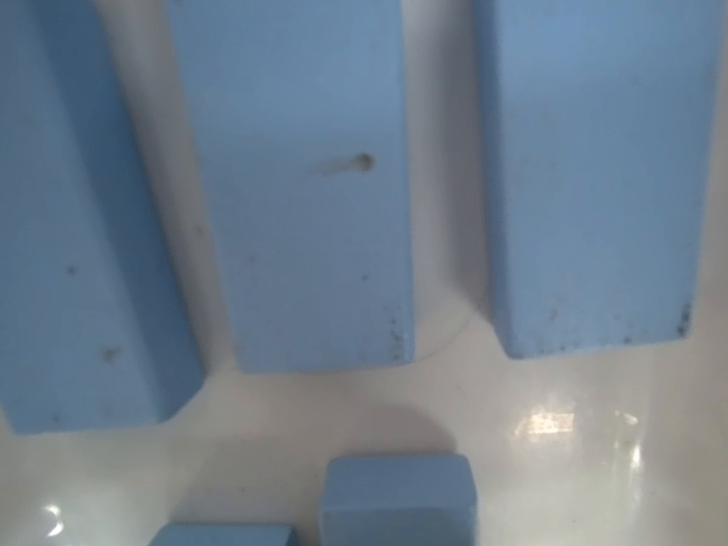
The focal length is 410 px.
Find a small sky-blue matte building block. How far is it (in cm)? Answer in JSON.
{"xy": [395, 504], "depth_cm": 7.4}
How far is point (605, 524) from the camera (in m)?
0.09
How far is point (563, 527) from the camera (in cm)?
9.3
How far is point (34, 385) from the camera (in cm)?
6.7
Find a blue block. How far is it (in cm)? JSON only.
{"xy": [285, 29], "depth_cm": 5.0}
